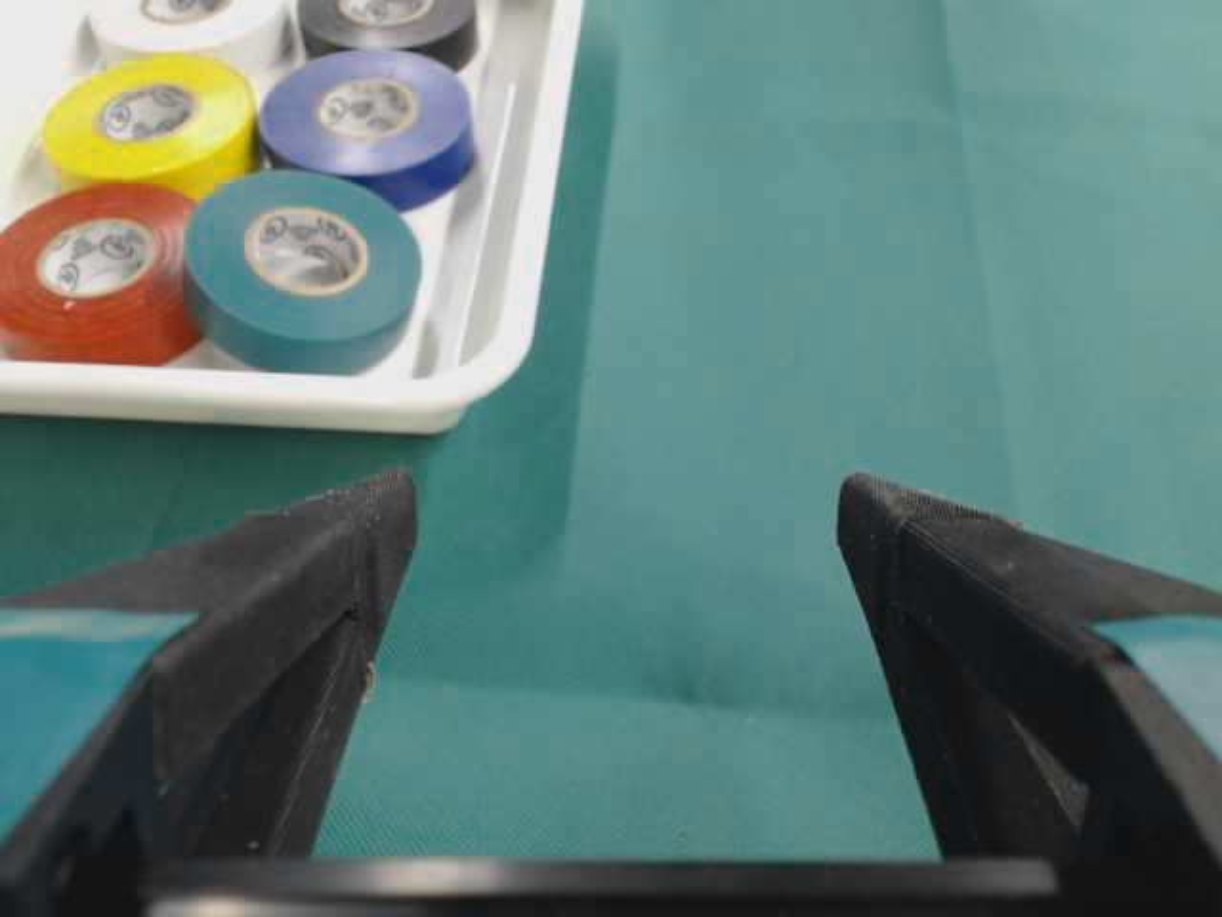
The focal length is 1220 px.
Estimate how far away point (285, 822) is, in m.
0.125
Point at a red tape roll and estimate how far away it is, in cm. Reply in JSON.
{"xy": [90, 262], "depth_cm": 40.0}
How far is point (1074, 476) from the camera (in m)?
0.353
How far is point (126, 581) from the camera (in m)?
0.115
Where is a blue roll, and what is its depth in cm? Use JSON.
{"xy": [375, 119], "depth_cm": 43.8}
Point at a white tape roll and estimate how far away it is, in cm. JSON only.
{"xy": [243, 33], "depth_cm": 46.3}
